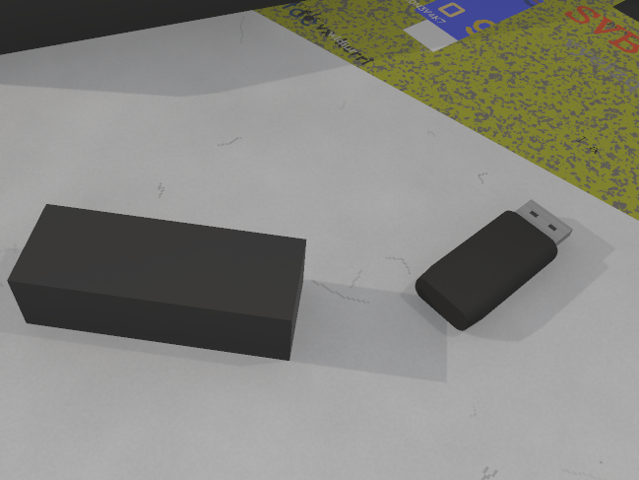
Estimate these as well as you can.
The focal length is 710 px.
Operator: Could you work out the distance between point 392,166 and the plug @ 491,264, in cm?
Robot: approx 4.8 centimeters
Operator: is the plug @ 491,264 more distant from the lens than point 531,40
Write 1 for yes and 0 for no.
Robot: 0
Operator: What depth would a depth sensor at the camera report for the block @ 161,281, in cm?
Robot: It's 15.8 centimeters away.
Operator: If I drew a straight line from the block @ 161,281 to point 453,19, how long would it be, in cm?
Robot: The distance is about 16.4 centimeters.
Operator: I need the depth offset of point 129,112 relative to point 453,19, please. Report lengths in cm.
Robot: Depth difference is -4.5 centimeters.
